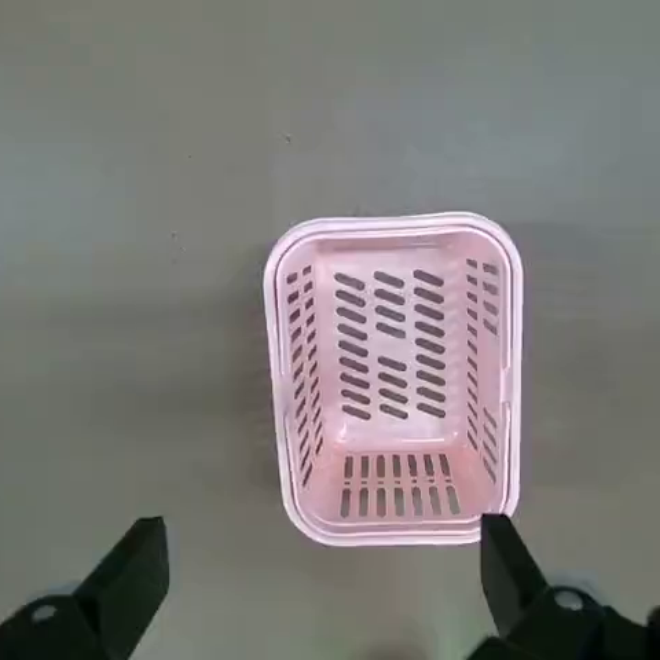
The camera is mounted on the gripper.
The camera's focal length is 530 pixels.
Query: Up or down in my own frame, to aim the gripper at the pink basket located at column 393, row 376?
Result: down
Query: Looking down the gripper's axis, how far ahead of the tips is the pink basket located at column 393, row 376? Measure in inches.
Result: 16.6 in
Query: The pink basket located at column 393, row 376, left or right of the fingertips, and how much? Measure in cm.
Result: right: 4.6 cm
